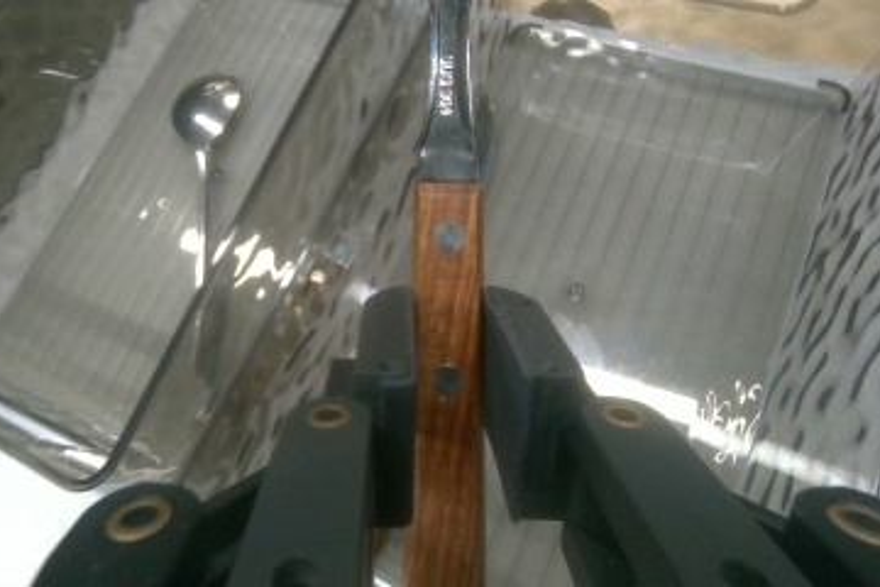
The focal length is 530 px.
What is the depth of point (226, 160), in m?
0.269
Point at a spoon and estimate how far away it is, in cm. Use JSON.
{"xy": [209, 103], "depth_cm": 27.8}
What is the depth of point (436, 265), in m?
0.085
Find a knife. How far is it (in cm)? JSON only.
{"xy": [446, 531], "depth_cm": 8.4}
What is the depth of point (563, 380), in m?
0.068
